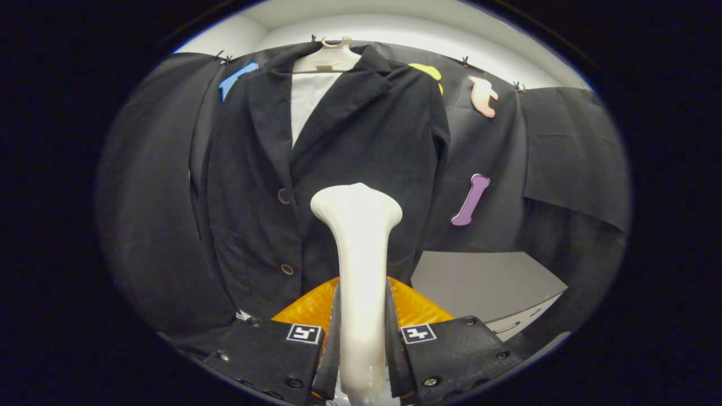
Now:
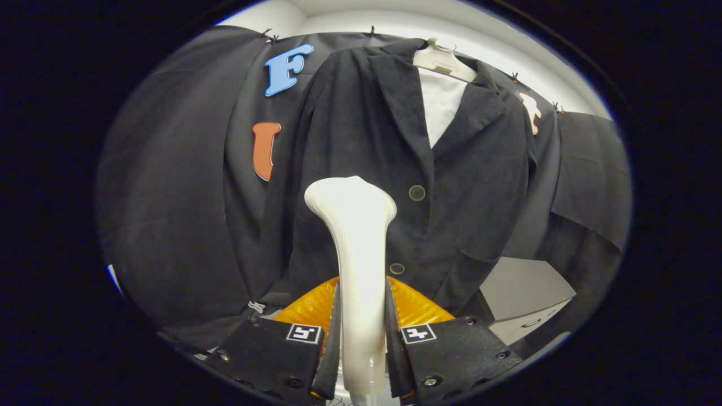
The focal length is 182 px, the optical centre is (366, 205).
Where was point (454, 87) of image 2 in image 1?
[327, 81]
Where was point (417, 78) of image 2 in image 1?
[289, 85]
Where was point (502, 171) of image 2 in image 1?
[386, 157]
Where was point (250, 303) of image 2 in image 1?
[237, 314]
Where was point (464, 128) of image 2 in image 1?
[320, 121]
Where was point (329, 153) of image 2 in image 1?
[221, 172]
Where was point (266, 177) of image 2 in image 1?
hidden
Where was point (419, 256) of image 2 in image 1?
[299, 256]
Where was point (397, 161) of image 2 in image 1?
[262, 170]
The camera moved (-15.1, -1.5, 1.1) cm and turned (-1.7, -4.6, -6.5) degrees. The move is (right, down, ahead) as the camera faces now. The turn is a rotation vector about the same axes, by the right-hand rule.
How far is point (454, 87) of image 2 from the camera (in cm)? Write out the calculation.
Same point in image 1: (327, 81)
Lens distortion: too large to triangulate
Depth by eye ≈ 18.6 cm
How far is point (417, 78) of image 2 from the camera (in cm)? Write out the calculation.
Same point in image 1: (289, 85)
Lens distortion: too large to triangulate
Depth by eye ≈ 18.1 cm
